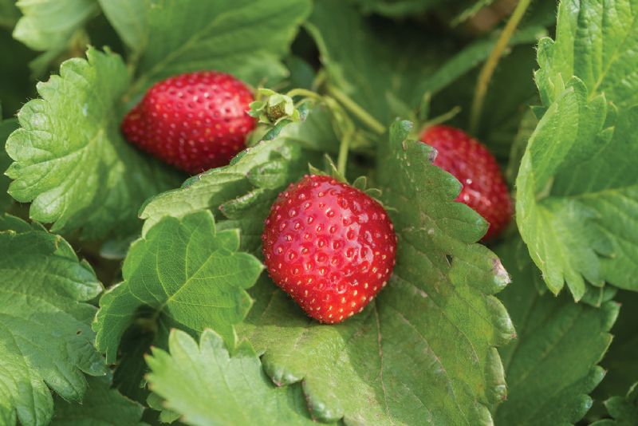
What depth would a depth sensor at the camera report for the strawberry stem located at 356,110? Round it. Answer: 23 cm
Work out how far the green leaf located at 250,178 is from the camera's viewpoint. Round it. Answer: 20 cm
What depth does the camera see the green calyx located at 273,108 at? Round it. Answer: 19 cm
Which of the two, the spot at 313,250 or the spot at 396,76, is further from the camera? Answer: The spot at 396,76
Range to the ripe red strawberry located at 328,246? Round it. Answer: 19 cm
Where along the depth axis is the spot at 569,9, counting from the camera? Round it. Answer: 20 cm
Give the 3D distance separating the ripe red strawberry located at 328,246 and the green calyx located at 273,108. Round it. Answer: 3 cm
